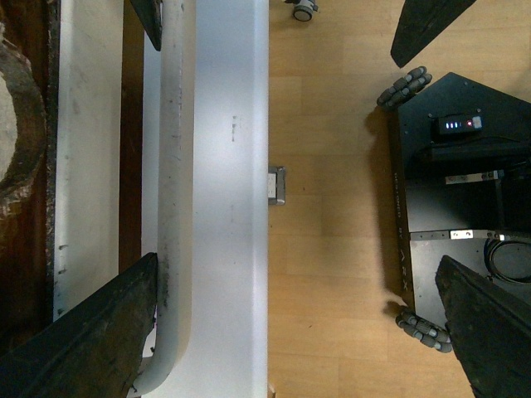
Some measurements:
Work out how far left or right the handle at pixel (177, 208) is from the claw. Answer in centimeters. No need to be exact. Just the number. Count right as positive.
-3

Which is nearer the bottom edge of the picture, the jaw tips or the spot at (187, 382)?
the spot at (187, 382)

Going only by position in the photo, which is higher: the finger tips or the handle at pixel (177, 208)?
the handle at pixel (177, 208)

